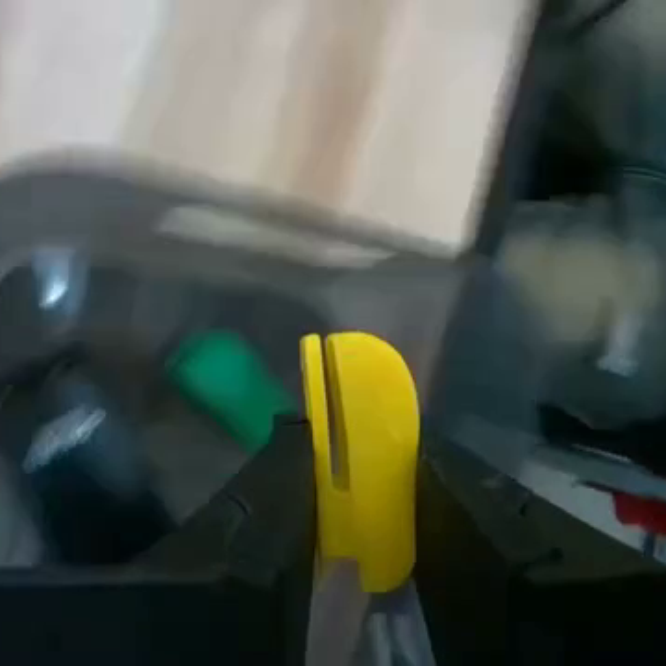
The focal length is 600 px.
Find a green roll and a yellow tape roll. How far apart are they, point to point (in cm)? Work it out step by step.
Green roll: at (228, 378), depth ≈ 22.0 cm
Yellow tape roll: at (357, 454), depth ≈ 9.0 cm
Offset in the image plane ≈ 3.6 cm
Depth offset = 22.0 − 9.0 = 13.0 cm
Total distance = √(offset in the image plane² + depth offset²) = √(3.6² + 13.0²) = 13.5 cm
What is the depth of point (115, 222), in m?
0.229
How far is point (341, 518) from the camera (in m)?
0.090
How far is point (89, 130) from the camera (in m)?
0.227
